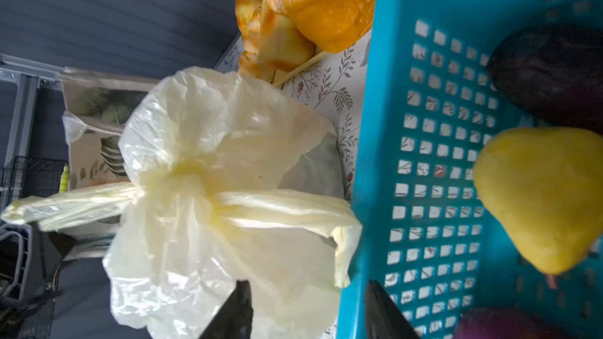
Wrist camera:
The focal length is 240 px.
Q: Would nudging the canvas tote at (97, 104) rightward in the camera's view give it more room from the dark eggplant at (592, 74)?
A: No.
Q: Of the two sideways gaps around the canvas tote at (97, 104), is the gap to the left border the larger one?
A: No.
